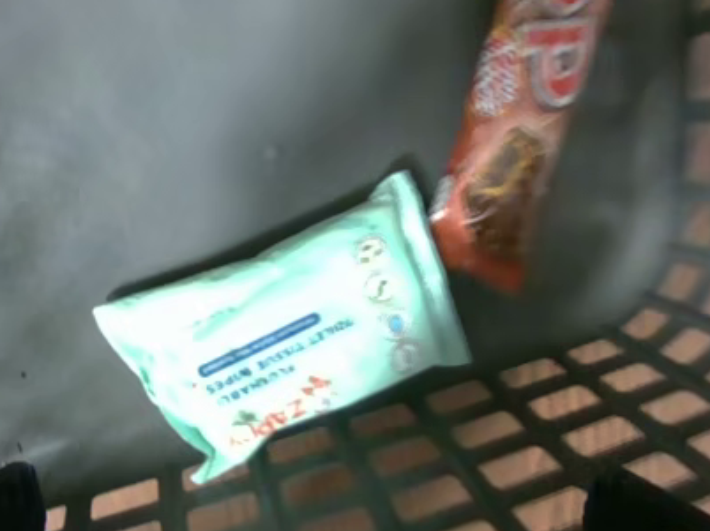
**Question:** The mint-green wipes pack near <276, 337>, left of the hand or right of it?
**Answer:** left

**Question:** Going 200 millimeters along the direction the fingers point: short of the mint-green wipes pack near <276, 337> still? Reply YES or NO.
**Answer:** NO

